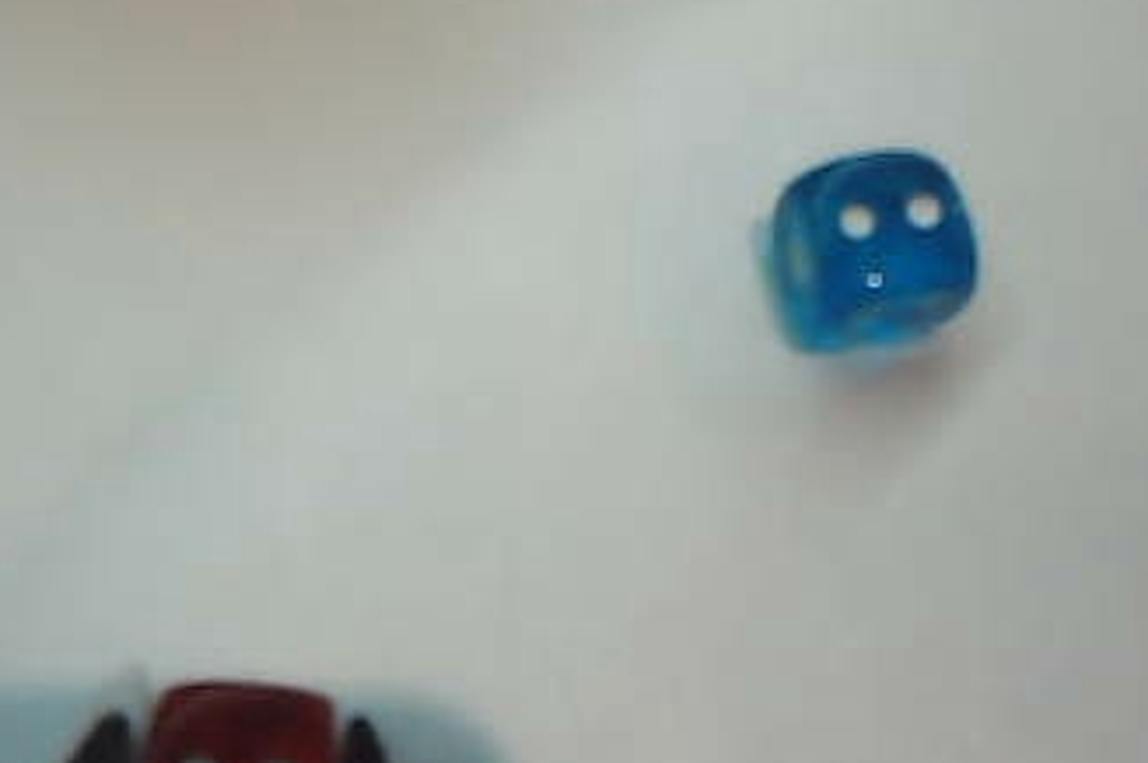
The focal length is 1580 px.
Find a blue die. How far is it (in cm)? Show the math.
Location: (869, 257)
Endpoints: (772, 266), (972, 232)
Apparent size = sqrt((972 - 772)**2 + (266 - 232)**2) = 203 px
Physical size ~ 1.4 cm
Depth = focal length * physical size / apparent size = 1580 * 1.4 / 203 = 10.9 cm
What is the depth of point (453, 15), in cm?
13.6
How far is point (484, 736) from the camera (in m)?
0.109
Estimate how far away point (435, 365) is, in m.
0.121
